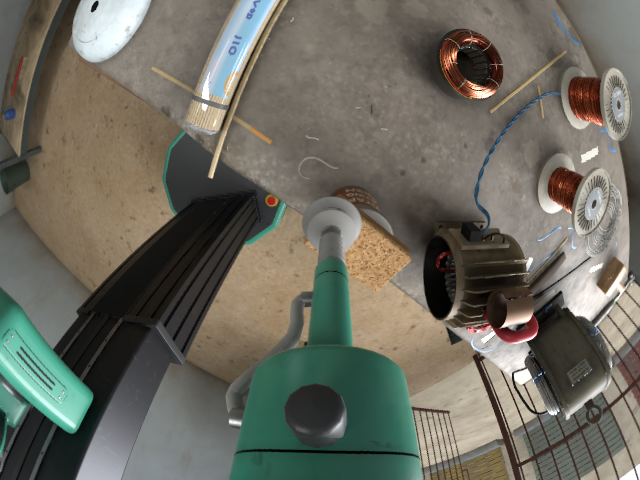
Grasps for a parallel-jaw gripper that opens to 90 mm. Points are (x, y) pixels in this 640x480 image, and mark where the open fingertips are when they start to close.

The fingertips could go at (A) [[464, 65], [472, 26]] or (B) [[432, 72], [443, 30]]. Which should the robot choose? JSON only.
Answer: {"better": "A", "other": "slips"}

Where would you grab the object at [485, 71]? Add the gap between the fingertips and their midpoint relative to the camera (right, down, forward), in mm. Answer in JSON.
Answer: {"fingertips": [[466, 75], [477, 108]], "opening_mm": 50, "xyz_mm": [208, -203, 260]}

